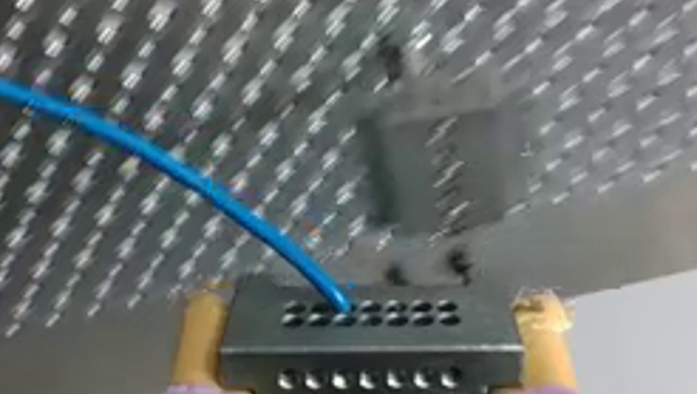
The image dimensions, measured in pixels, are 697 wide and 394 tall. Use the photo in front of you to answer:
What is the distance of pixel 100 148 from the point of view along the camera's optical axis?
340 millimetres

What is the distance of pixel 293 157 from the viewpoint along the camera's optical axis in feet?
1.146

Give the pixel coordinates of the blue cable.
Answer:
(46, 106)

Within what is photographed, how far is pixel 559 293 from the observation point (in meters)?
0.405

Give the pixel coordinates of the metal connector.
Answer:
(369,344)

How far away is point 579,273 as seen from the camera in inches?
15.61

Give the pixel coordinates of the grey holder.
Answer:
(440, 168)

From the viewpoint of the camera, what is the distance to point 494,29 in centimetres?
31.7

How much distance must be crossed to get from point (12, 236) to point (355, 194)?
0.147m

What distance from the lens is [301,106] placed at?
334 mm

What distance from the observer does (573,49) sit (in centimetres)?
32.7

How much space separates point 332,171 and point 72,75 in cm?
10.8

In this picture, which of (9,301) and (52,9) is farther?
(9,301)

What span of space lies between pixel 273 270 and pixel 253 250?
0.016 meters

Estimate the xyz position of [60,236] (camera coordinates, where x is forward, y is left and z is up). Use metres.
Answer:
(0.365, 0.122, -0.017)

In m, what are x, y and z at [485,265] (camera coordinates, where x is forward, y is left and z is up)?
(0.394, -0.064, -0.032)

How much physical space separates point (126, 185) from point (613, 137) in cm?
20.2

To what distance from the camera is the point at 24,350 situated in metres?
0.406

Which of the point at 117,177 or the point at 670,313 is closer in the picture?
the point at 117,177

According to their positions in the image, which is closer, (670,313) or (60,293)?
(60,293)
